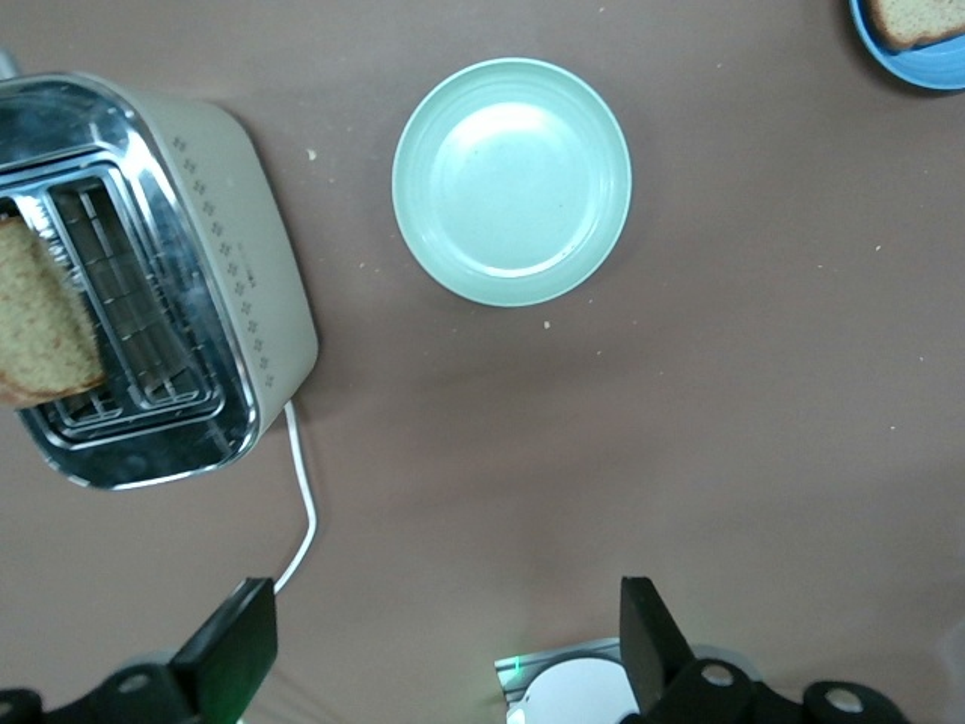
Operator: the round pale mint-green plate broader than 0.5 metres
Robot: no
Operator: Say the depth of the round pale mint-green plate.
Robot: about 0.500 metres
